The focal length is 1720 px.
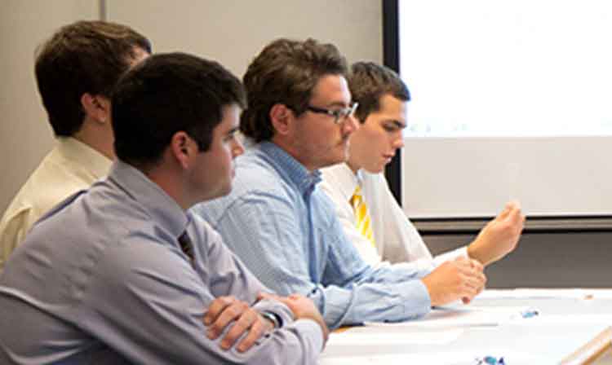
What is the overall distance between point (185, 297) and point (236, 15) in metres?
5.52

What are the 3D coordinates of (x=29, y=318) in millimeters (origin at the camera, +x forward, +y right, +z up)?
(2543, -409, -201)

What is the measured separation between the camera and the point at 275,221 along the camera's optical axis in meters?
3.87

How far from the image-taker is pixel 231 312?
2.68m

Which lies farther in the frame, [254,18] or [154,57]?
[254,18]

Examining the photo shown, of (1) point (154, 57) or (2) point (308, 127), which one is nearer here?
(1) point (154, 57)

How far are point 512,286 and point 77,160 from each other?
178 inches

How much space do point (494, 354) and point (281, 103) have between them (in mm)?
1316

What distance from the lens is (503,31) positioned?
7866 millimetres

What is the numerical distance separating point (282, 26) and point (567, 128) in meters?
1.39

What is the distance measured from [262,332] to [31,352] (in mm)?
397

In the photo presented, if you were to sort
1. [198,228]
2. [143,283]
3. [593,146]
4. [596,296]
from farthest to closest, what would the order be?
[593,146] > [596,296] > [198,228] > [143,283]

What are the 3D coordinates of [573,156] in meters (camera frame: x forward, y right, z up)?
(7.81, 1.22, 0.12)

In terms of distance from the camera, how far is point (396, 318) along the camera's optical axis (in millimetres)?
4099

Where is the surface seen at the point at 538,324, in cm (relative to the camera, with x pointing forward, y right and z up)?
(393, 53, -33)

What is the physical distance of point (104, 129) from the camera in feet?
12.7

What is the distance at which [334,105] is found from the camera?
446 centimetres

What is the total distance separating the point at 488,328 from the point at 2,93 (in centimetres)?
449

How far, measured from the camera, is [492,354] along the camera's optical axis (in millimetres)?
3287

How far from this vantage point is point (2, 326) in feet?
8.44

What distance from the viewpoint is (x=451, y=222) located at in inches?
306

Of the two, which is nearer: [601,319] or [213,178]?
[213,178]

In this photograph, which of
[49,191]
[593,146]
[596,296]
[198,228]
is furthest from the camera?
[593,146]
